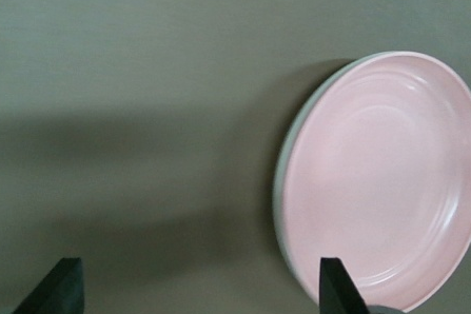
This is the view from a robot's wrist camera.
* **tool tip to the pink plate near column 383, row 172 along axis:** 16 centimetres.
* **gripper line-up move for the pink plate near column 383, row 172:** Right: 13 centimetres and up: 0 centimetres.
